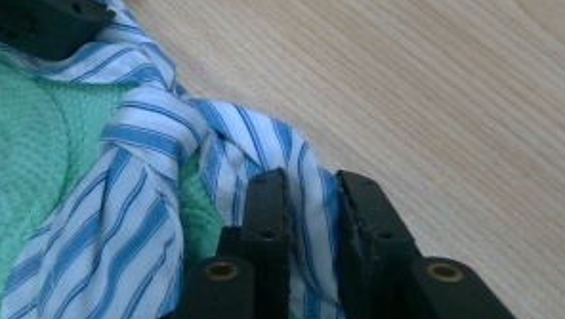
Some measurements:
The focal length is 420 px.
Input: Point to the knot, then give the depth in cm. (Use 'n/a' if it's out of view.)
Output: (157, 113), 9 centimetres
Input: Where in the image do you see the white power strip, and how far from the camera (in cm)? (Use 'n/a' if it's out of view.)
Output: n/a
